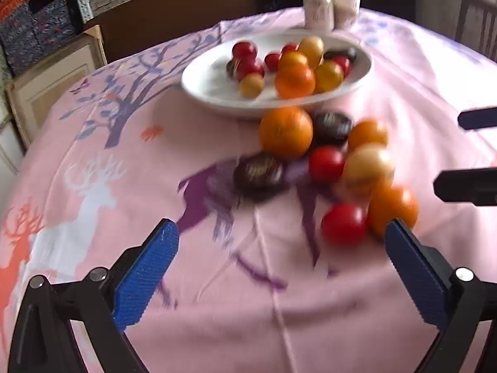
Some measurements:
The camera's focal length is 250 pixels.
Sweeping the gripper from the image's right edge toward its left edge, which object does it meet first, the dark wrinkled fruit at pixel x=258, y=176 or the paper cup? the paper cup
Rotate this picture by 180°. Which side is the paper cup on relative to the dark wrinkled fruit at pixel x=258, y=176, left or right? left
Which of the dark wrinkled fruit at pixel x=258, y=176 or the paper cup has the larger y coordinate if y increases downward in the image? the dark wrinkled fruit
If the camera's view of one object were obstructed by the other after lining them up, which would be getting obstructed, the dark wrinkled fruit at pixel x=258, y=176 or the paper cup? the paper cup
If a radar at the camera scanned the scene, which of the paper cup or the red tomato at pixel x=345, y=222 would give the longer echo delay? the paper cup
